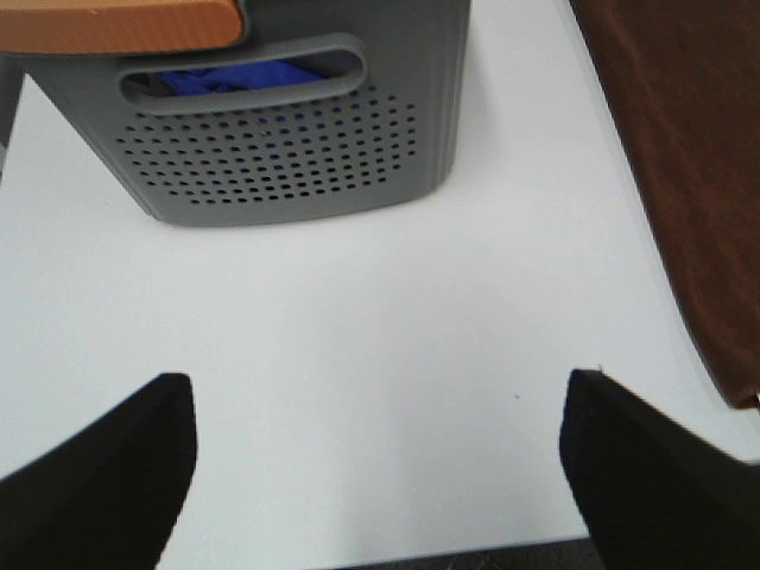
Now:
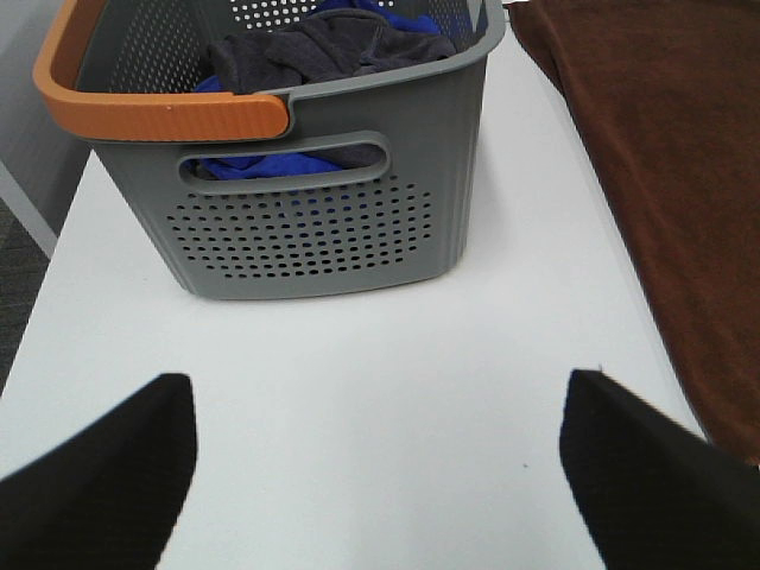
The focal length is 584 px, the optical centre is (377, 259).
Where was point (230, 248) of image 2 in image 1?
[193, 173]
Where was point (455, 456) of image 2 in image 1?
[443, 387]
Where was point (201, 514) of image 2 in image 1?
hidden
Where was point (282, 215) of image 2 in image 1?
[247, 135]
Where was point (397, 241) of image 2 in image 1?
[379, 160]
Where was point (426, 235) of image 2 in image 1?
[411, 152]
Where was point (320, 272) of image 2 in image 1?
[295, 196]
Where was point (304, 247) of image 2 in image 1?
[276, 170]
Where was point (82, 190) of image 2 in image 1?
[29, 104]
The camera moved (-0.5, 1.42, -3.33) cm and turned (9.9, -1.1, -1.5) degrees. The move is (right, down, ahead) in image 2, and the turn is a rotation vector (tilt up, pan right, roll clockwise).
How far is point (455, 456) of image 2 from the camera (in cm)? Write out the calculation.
Match in image 1: (443, 387)
Lens distortion: small
Corrected for the turn = (443, 387) rotated by (-9.9, 1.1, 1.5) degrees = (453, 501)
Shift in y = 501 − 456 = 45 px
Pixels from centre = 501 − 259 = 242 px
Depth = (focal length × move down − pixels from centre × move ahead) ÷ shift = (584 × 1.42 − 242 × (-3.33)) ÷ 45 = (829.28 − (-805.86)) ÷ 45 = 1635.14 ÷ 45 = 36.3 cm
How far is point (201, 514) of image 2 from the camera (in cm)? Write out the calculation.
Match in image 1: hidden, so can't triangulate
Depth by eye ≈ 35.7 cm
